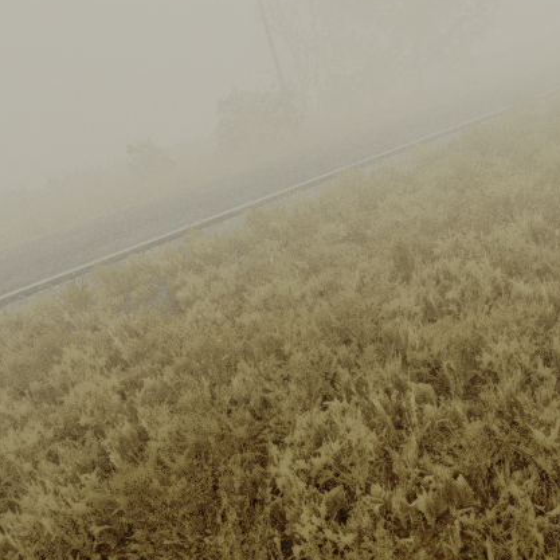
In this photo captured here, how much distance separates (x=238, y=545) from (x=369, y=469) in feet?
3.33

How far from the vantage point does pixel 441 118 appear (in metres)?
15.8

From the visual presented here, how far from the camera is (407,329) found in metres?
4.03

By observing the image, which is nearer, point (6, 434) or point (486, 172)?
point (6, 434)

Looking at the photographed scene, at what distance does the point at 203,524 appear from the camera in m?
2.73

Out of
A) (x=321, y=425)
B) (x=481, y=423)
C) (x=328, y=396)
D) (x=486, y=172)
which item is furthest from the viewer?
(x=486, y=172)

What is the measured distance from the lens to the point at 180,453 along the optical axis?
3.78 m

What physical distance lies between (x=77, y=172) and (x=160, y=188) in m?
10.9

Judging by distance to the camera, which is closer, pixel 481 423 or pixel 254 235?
pixel 481 423

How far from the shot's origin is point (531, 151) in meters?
7.99

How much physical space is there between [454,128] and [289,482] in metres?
13.8

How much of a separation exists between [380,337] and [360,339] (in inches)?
10.5

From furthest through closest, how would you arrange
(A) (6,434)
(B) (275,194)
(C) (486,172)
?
(B) (275,194) > (C) (486,172) > (A) (6,434)

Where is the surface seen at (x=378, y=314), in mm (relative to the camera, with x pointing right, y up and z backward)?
(1059, -375, -4573)

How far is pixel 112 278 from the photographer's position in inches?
295

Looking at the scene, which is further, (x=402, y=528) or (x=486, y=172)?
(x=486, y=172)

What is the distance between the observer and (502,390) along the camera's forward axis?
9.97 feet

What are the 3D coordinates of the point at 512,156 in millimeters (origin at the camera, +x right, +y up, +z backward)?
(4524, 2401, -8181)

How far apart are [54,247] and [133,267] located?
5.55 metres

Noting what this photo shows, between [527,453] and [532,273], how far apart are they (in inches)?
108

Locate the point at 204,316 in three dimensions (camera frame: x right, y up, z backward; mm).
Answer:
(-951, -463, -5528)

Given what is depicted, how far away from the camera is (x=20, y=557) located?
3.22 m

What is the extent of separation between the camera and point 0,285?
9.88 m
